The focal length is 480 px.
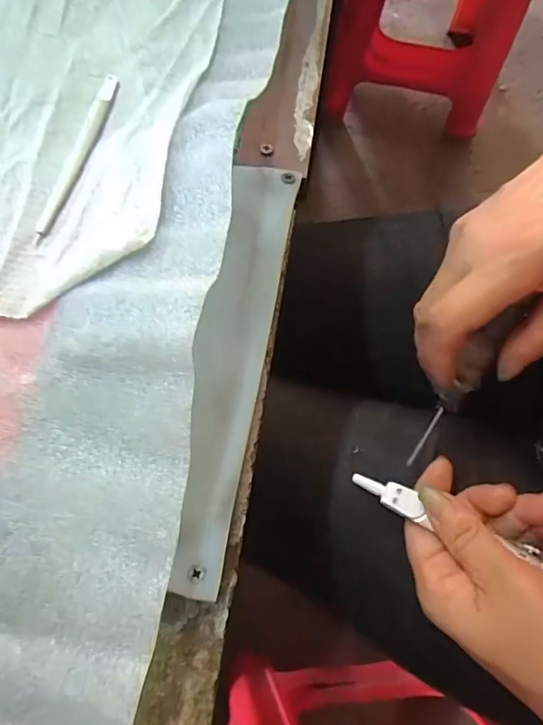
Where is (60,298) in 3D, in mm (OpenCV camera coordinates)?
(-94, -28, 212)

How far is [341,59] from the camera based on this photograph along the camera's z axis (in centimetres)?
92.5

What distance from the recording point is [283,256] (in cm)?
23.9

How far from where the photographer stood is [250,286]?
0.751ft

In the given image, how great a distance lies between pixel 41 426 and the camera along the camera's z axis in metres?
0.197

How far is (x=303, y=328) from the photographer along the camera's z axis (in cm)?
36.0

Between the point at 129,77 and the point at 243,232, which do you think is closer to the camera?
the point at 243,232

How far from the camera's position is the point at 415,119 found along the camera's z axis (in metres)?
1.177

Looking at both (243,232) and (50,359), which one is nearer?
(50,359)

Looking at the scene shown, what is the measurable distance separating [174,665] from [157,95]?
0.275 metres

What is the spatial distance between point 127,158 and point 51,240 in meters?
0.056

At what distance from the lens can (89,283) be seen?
210mm

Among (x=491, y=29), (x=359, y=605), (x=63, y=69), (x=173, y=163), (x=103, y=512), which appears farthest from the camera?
(x=491, y=29)

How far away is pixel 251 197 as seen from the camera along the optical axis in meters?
0.240

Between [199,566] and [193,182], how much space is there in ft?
0.545

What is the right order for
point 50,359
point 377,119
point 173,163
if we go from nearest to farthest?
1. point 50,359
2. point 173,163
3. point 377,119

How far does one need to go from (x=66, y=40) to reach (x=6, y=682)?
0.317 m

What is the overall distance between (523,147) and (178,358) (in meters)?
1.244

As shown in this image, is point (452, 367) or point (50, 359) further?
point (452, 367)

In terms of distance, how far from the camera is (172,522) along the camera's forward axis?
176mm

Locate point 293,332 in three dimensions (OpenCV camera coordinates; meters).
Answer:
(0.016, -0.022, 0.359)

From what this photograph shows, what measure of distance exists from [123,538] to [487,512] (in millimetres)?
190

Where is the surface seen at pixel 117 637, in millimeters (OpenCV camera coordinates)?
(-54, 96, 167)
